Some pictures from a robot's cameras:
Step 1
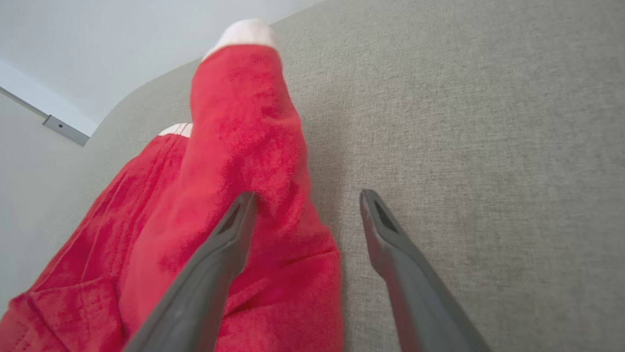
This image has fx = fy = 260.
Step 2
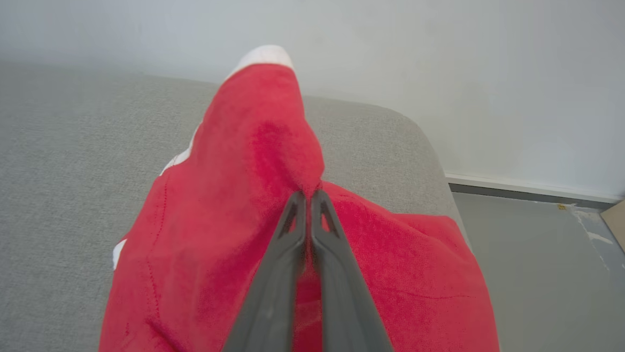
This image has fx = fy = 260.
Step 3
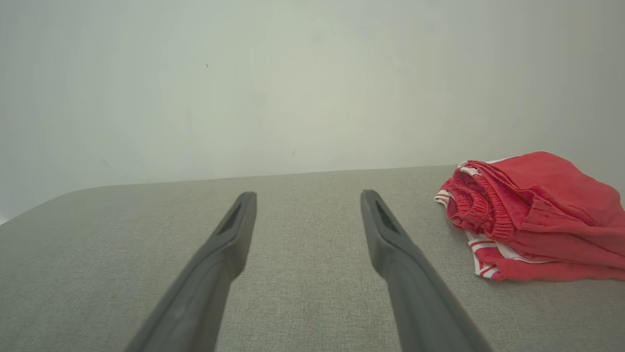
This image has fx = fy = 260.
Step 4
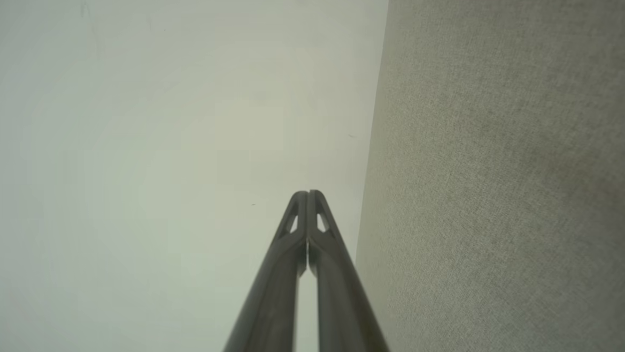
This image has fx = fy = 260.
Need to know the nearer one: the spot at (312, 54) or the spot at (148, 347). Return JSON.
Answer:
{"answer": "spot at (312, 54)"}
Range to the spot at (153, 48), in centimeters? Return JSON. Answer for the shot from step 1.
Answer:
{"answer_cm": 65.4}
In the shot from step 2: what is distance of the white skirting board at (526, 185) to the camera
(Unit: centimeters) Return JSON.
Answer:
{"answer_cm": 63.4}
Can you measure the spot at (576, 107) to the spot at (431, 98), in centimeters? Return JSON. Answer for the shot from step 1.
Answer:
{"answer_cm": 6.7}
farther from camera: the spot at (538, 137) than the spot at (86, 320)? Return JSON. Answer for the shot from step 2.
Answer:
{"answer": true}
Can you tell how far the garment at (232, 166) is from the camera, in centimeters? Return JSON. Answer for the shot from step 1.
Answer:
{"answer_cm": 10.9}
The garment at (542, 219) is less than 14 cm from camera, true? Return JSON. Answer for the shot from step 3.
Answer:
{"answer": false}
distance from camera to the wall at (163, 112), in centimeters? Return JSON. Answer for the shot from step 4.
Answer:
{"answer_cm": 56.4}
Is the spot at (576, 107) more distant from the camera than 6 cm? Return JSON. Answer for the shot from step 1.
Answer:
{"answer": true}
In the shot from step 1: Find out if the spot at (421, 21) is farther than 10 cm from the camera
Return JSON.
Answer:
{"answer": true}
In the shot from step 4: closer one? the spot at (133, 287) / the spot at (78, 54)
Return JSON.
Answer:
{"answer": "spot at (78, 54)"}
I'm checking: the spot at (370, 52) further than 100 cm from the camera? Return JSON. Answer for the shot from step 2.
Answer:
{"answer": false}
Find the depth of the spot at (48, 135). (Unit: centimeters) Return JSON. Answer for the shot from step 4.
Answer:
{"answer_cm": 53.8}
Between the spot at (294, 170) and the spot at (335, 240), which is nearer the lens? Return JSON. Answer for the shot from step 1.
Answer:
{"answer": "spot at (294, 170)"}
